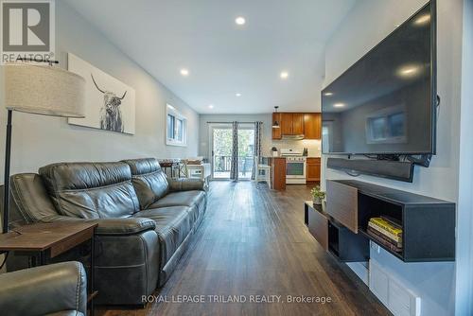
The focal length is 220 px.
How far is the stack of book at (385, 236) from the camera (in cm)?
124.4
